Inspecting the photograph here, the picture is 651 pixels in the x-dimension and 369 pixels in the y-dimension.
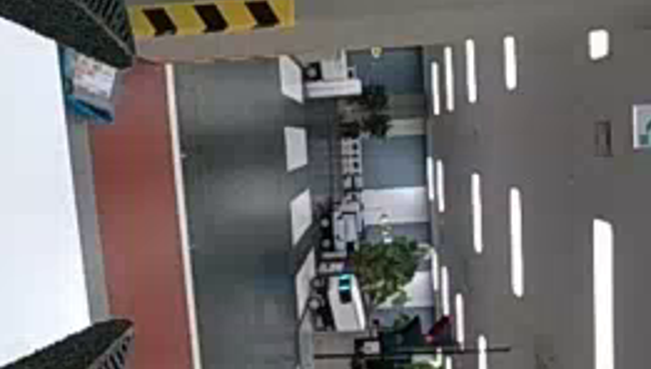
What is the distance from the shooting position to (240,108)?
14.997 ft

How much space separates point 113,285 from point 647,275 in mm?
3023

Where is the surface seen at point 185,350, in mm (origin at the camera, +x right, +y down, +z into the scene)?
(-773, 922, 3006)

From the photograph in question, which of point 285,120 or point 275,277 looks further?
point 285,120

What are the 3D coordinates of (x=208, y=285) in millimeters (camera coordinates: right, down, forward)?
(-741, 643, 3448)

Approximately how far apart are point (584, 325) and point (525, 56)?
110.68 inches

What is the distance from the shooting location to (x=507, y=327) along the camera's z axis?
6.963 m

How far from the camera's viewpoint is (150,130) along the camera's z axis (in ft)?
8.950

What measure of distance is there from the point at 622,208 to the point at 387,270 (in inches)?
228.65

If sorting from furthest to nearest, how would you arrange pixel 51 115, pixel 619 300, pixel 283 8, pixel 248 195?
pixel 248 195 → pixel 619 300 → pixel 283 8 → pixel 51 115

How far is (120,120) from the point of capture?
2.405 metres

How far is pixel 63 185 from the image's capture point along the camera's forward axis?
43.3 centimetres

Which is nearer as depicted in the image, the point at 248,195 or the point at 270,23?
the point at 270,23

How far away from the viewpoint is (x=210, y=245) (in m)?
3.537

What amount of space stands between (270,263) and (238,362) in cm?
143.9

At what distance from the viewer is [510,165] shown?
6.456 meters

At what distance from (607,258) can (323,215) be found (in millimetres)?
6581

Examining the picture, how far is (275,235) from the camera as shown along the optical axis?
5598mm

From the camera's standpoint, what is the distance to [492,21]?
2.199m

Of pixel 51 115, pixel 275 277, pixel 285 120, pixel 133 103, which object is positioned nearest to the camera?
pixel 51 115

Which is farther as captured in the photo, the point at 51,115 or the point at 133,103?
the point at 133,103

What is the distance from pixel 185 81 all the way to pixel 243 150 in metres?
1.320

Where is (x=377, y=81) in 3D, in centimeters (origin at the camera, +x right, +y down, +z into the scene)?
(107.3, -210.5, 1101.9)
